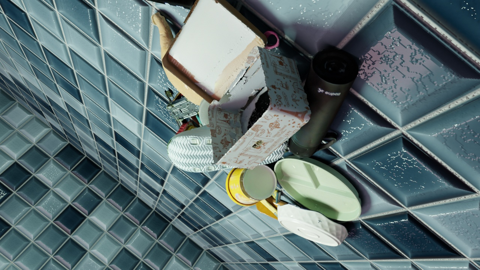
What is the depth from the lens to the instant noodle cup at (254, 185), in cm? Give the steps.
Edges: (225, 185), (276, 185)
True size across the line of sight ~ 13.6 cm
Size in pixels = 276 - 225 = 51 px
Focal length ~ 340 px
Depth = focal length * true size / size in pixels = 340 * 13.6 / 51 = 90.7 cm
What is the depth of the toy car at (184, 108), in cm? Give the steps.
Edges: (166, 107), (198, 107)
True size across the line of sight ~ 8.3 cm
Size in pixels = 198 - 166 = 32 px
Depth = focal length * true size / size in pixels = 340 * 8.3 / 32 = 88.2 cm
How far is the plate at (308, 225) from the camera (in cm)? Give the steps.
Edges: (277, 212), (346, 237)
True size across the line of sight ~ 20.5 cm
Size in pixels = sqrt((346 - 277)**2 + (237 - 212)**2) = 73 px
Depth = focal length * true size / size in pixels = 340 * 20.5 / 73 = 95.5 cm
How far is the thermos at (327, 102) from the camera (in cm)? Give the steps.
Edges: (340, 49), (304, 157)
True size across the line of sight ~ 19.7 cm
Size in pixels = sqrt((340 - 304)**2 + (157 - 49)**2) = 114 px
Depth = focal length * true size / size in pixels = 340 * 19.7 / 114 = 58.8 cm
